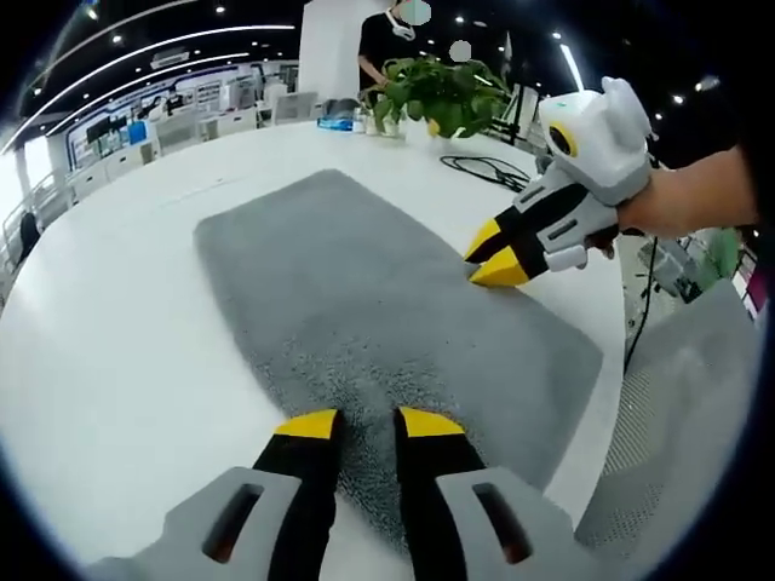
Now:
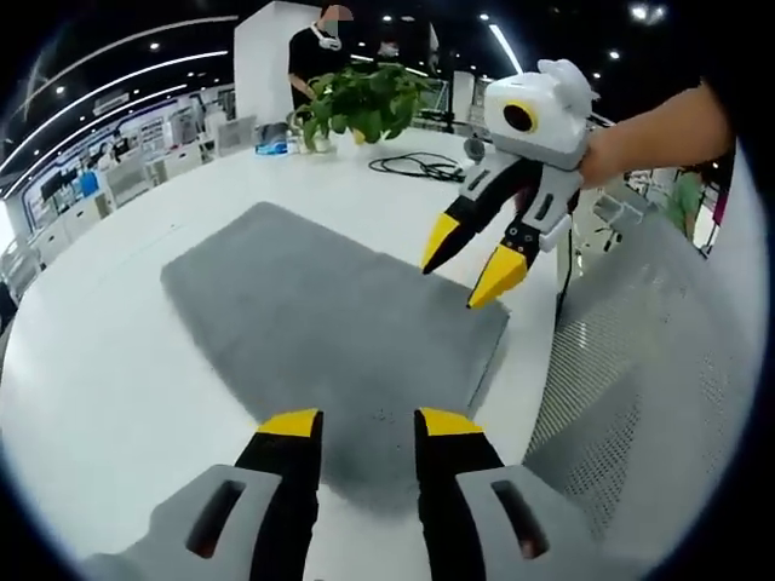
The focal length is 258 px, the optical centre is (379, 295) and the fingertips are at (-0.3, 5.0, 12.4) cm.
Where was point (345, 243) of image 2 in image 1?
[413, 227]
